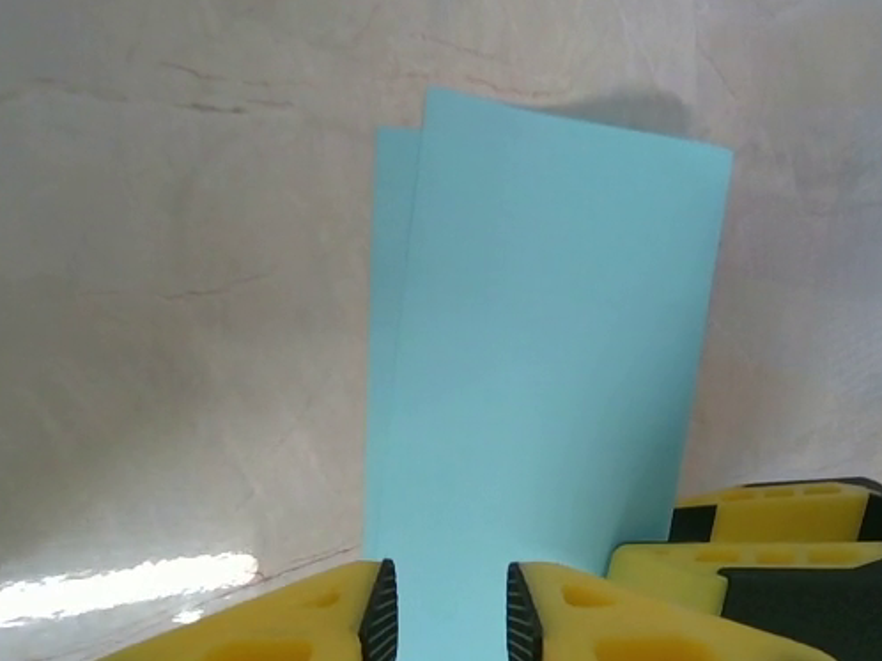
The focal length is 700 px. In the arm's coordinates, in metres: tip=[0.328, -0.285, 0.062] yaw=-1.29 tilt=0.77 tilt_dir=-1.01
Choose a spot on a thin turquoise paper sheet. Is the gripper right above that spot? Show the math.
Thin turquoise paper sheet: at (532, 380)
Where the gripper would land: (284, 489)
Offset right in the picture ≈ 0.062 m
Offset up in the picture ≈ 0.006 m
Picture right, in the arm's axes = (cos(yaw), sin(yaw)) = (cos(-1.29), sin(-1.29)) = (0.277, -0.961)
Picture up, in the arm's axes = (-sin(yaw), cos(yaw)) = (0.961, 0.277)
Move = offset right × picture right + offset up × picture up = 0.062 × (0.277, -0.961) + 0.006 × (0.961, 0.277) = (0.023, -0.058) m
New position = tip + move = (0.328, -0.285) + (0.023, -0.058) = (0.351, -0.343) m
Distance to move = √(0.023² + (-0.058)²) = 0.062 m
Lined up (within 0.02 m)? 0.062 ≥ 0.02, so no
